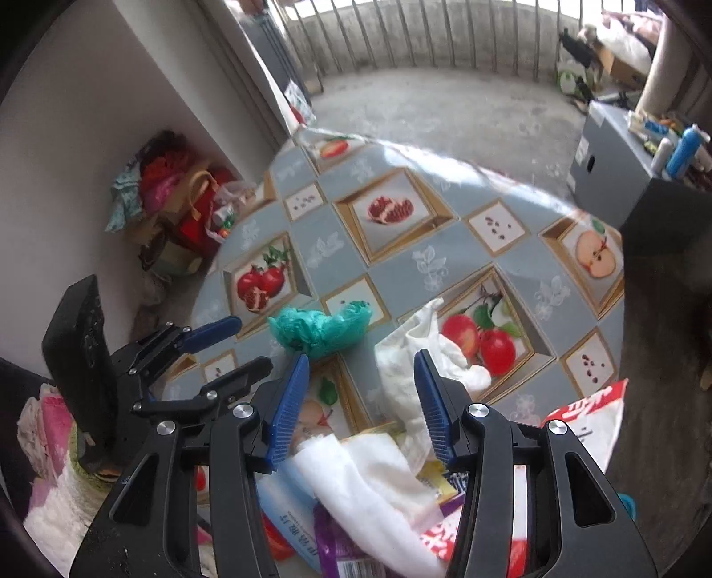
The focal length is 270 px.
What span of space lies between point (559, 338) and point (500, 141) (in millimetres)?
1072

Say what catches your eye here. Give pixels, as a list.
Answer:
- red-and-white paper bag [592,427]
- purple wrapper [338,543]

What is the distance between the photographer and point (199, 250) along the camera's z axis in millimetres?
1047

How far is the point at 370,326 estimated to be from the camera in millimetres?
295

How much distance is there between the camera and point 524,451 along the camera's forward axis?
0.199ft

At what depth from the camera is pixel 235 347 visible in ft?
1.074

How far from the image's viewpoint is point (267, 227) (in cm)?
39.6

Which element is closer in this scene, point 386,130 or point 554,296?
point 554,296

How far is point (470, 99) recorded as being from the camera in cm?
112.6

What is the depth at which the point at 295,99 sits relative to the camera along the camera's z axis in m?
1.105

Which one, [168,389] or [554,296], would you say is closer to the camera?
[554,296]

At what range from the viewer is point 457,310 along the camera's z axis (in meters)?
0.276

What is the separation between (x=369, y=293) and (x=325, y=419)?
0.486 feet

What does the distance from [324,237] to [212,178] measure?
84.2 centimetres

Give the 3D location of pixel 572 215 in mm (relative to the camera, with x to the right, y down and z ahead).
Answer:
(273, -102, 274)

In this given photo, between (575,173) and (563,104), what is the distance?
30.34 inches

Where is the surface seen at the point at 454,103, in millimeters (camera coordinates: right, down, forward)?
(467, -996, 1138)

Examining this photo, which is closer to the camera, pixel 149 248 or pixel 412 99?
pixel 149 248
